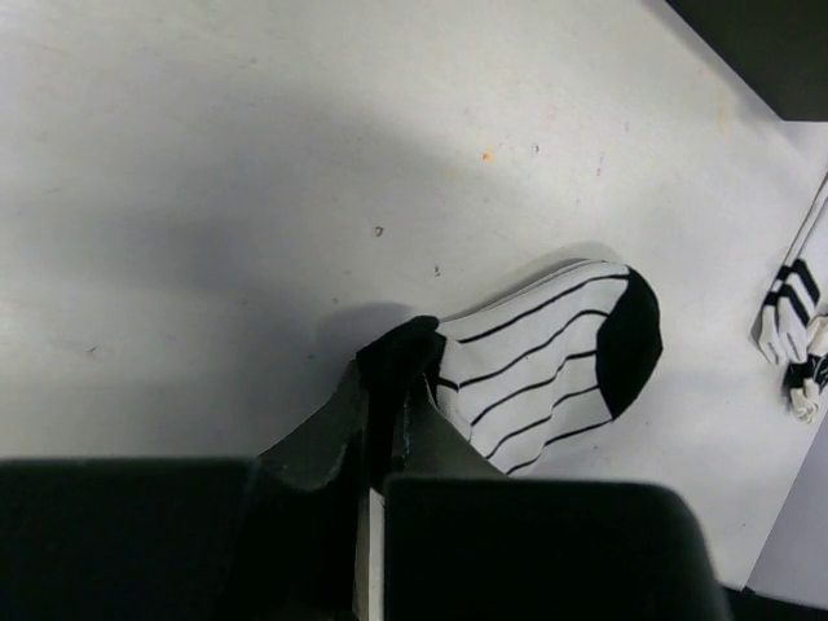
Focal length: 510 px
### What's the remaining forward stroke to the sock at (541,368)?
~3.0 cm

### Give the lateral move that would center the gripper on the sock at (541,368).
Right by 5.6 cm

